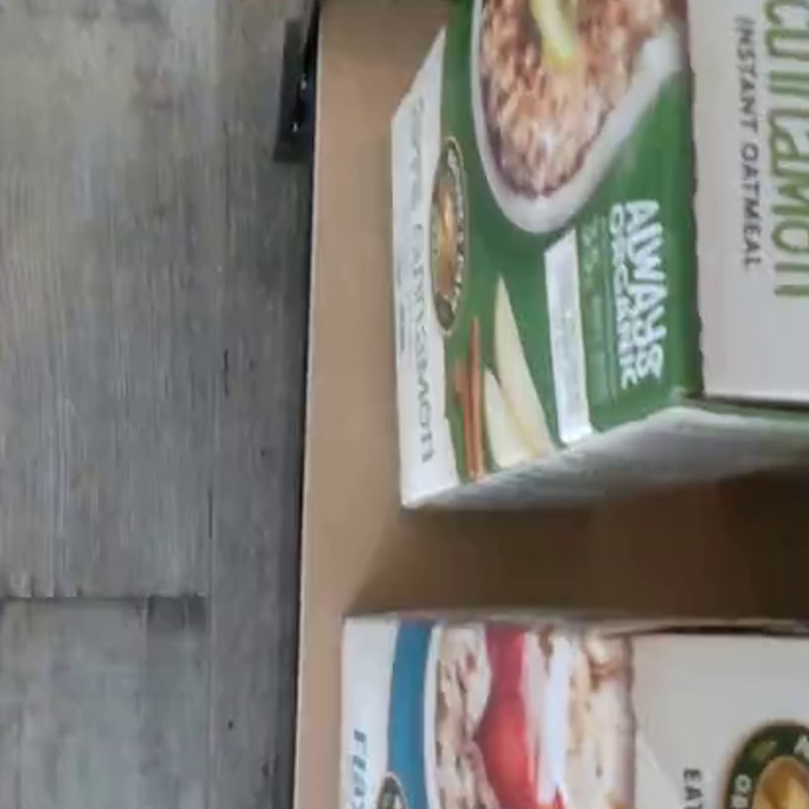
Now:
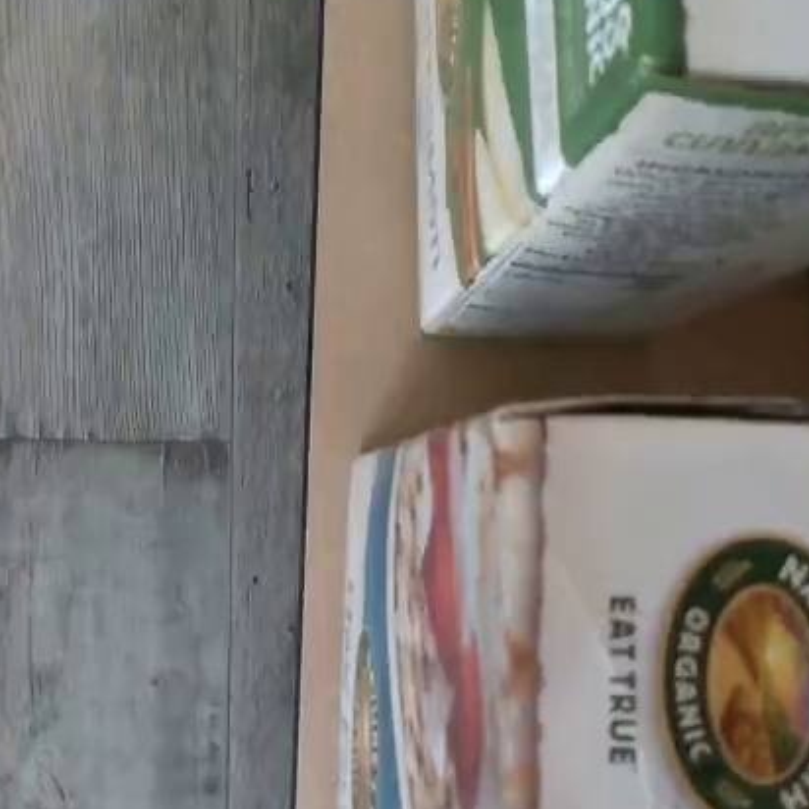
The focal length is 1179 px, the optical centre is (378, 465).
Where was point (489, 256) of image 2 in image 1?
[498, 468]
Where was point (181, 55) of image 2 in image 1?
[166, 251]
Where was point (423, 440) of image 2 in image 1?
[475, 628]
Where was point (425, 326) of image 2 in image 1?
[407, 503]
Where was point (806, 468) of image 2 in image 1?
[808, 671]
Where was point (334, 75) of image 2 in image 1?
[324, 287]
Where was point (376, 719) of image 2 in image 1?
out of view
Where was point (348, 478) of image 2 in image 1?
[340, 635]
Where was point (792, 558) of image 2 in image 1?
[803, 737]
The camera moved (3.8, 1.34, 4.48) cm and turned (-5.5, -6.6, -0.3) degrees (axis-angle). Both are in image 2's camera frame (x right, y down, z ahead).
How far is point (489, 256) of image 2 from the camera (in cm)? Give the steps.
Same point in image 1: (498, 468)
Lens distortion: small
With the camera's turn undone = (498, 468) rotated by (5.5, 6.6, 0.3) degrees = (639, 354)
Parallax in x = 639 - 489 = 150 px
Pixels from centre = 639 - 378 = 261 px
Depth = (focal length * move right - pixels from centre * move ahead) / parallax = (1179 * 3.8 - 261 * 4.48) / 150 = (4480.2 - 1169.28) / 150 = 3310.92 / 150 = 22.1 cm
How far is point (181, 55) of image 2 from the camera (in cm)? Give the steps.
Same point in image 1: (166, 251)
Lens distortion: small
With the camera's turn undone = (166, 251) rotated by (5.5, 6.6, 0.3) degrees = (302, 135)
Parallax in x = 302 - 181 = 121 px
Pixels from centre = 302 - 378 = -76 px
Depth = (focal length * move right - pixels from centre * move ahead) / parallax = (1179 * 3.8 - (-76) * 4.48) / 121 = (4480.2 - (-340.48)) / 121 = 4820.68 / 121 = 39.8 cm
